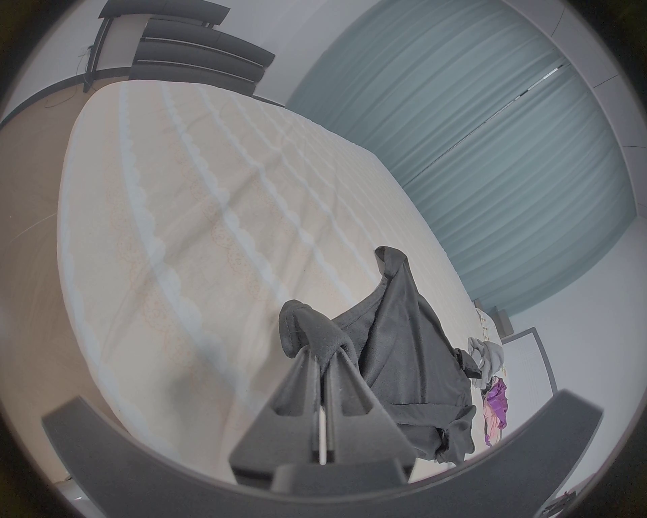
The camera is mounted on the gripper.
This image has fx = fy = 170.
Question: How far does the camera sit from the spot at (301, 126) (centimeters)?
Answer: 43.6 cm

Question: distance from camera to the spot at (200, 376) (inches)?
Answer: 3.4 in

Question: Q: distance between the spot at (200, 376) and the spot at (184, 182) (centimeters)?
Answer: 17.0 cm

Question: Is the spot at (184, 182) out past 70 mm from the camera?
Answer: yes

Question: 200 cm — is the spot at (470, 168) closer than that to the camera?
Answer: yes

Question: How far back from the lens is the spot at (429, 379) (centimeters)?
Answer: 23.6 cm

